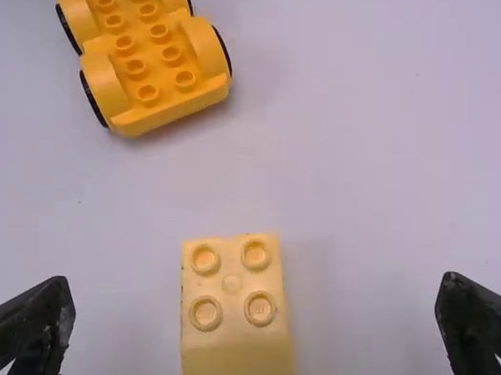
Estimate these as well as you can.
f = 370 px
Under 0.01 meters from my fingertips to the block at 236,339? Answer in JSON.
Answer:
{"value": false}
